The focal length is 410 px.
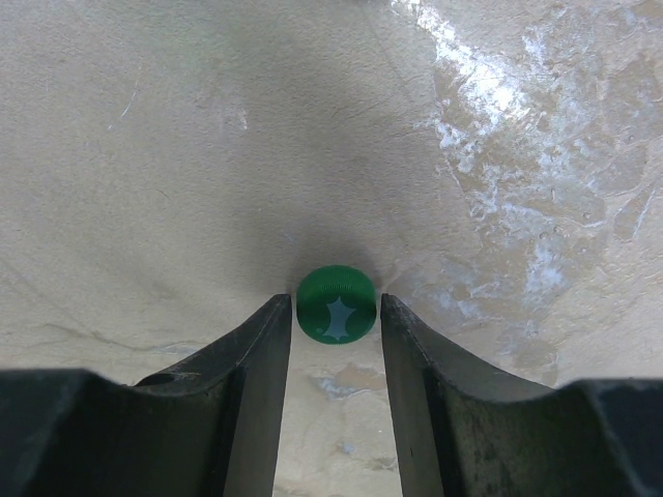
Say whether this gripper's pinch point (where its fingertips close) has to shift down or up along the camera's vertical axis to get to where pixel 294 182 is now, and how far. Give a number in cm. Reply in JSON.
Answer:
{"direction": "up", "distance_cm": 4.1}

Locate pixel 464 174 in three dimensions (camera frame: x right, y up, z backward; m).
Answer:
(0.041, 0.026, -0.133)

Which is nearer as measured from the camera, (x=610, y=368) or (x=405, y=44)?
(x=405, y=44)

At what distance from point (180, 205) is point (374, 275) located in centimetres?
7.3

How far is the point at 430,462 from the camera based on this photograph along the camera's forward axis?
6.0 centimetres

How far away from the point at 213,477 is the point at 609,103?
0.143 m

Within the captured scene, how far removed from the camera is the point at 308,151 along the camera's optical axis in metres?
0.128

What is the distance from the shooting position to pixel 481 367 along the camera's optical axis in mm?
82

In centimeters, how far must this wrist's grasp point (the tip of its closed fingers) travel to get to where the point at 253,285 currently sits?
3.2

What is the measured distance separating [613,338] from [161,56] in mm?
201

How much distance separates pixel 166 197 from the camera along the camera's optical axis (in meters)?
0.134

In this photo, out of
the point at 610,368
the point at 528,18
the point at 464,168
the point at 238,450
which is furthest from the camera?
the point at 610,368

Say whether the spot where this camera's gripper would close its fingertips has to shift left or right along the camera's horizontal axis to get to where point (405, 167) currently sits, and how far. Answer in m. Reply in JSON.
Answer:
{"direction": "right", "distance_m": 0.023}

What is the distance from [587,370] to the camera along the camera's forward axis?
0.605 feet

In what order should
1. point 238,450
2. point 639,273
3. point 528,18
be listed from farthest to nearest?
point 639,273 → point 528,18 → point 238,450

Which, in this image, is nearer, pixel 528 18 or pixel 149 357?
pixel 528 18

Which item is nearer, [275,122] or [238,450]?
[238,450]

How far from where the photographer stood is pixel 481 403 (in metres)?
0.040

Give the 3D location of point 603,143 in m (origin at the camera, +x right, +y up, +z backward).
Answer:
(0.084, 0.036, -0.129)

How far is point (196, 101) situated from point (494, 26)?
87mm

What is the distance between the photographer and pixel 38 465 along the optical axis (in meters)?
0.034

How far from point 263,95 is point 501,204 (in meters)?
0.085

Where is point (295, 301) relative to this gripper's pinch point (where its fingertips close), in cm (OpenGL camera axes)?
(-1.6, 0.0, -0.9)

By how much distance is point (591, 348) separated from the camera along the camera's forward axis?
0.581ft

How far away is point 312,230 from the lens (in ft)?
0.467

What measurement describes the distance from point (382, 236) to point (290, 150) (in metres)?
0.044

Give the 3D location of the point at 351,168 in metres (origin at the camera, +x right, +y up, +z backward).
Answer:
(0.004, 0.028, -0.131)
